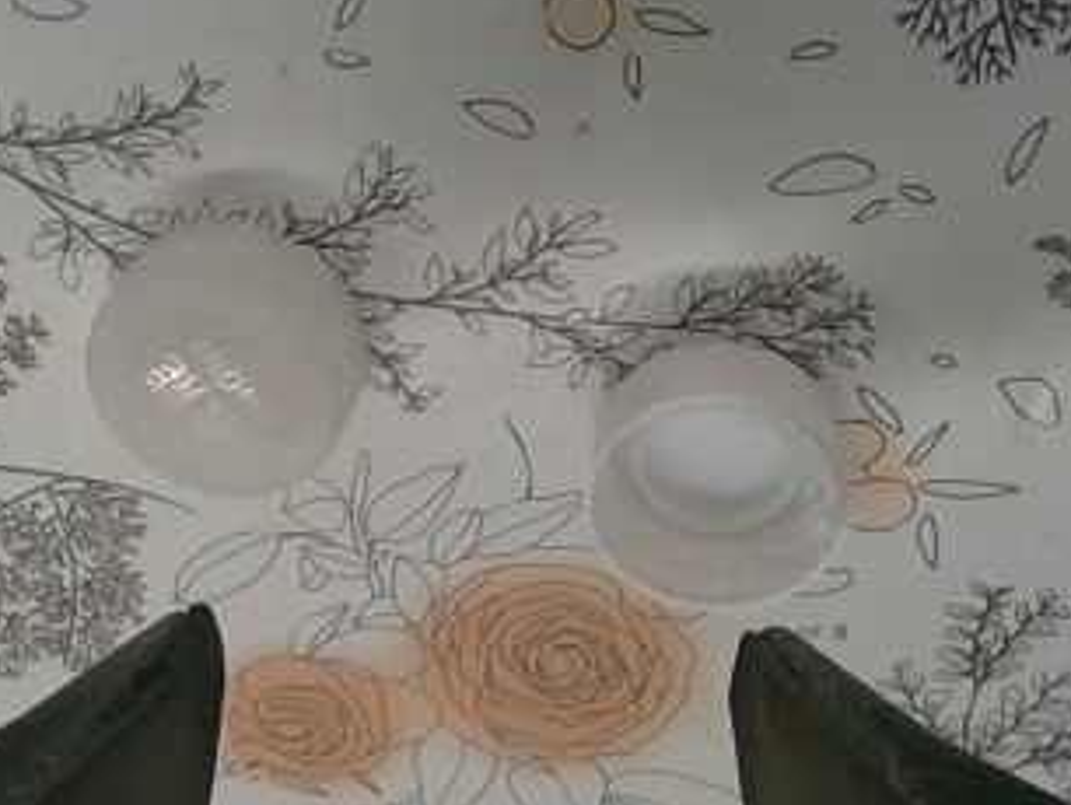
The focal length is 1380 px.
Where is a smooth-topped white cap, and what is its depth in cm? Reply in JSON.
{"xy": [719, 495], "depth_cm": 16.8}
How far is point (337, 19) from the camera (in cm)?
14.8
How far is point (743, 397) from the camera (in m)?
0.16
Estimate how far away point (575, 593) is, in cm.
19.0
